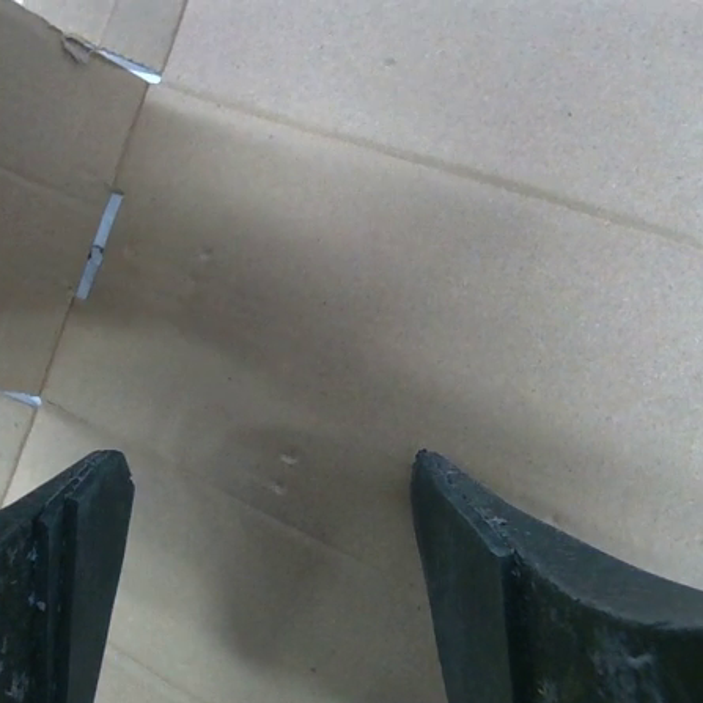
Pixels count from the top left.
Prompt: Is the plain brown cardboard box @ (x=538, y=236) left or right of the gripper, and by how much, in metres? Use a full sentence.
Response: Compared with the fingertips, the plain brown cardboard box @ (x=538, y=236) sits off to the side by 0.058 metres to the right.

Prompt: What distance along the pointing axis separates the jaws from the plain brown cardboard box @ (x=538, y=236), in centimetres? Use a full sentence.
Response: The remaining forward travel before the fingers are even with the plain brown cardboard box @ (x=538, y=236) is 3.7 centimetres.

